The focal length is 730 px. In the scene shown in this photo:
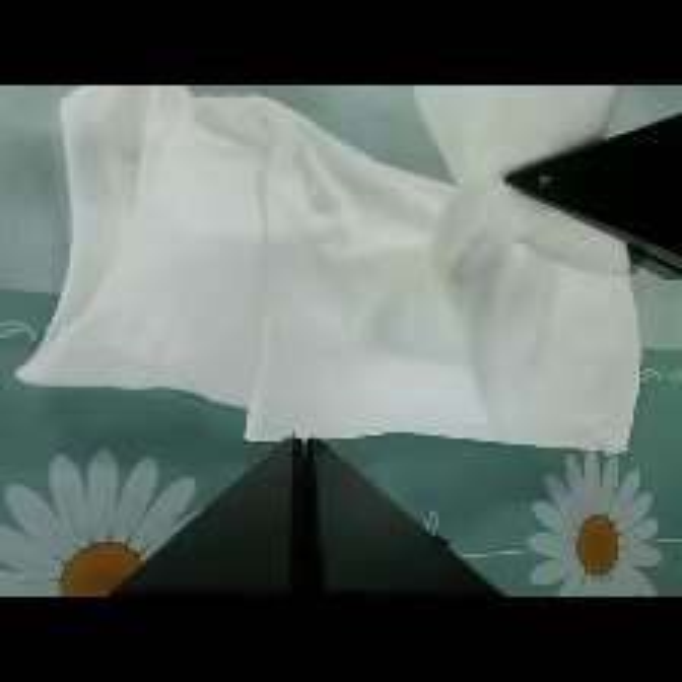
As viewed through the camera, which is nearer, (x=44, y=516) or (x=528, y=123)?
(x=44, y=516)

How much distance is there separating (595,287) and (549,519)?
157mm

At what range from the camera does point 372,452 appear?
1.321ft

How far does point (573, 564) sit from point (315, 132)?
308 millimetres

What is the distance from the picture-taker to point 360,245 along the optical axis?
412mm

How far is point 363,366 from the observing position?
40.4cm

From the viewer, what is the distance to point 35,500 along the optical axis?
12.53 inches

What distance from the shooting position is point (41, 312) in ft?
1.081

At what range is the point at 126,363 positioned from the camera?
344 millimetres

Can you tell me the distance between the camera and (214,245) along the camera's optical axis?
0.372m

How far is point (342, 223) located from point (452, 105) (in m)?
0.113

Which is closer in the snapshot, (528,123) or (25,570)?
(25,570)

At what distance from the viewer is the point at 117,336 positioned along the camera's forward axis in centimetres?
34.4

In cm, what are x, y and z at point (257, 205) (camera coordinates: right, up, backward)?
(-3.2, 7.8, -38.5)

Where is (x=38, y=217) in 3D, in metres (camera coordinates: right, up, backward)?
(-0.127, 0.062, -0.333)

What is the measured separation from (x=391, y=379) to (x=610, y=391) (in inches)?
6.74

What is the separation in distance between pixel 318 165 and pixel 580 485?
0.262 m

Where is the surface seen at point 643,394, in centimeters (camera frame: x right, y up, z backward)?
(22.6, -2.9, -50.7)

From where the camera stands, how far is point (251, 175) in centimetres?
38.5

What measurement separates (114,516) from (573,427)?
293 mm
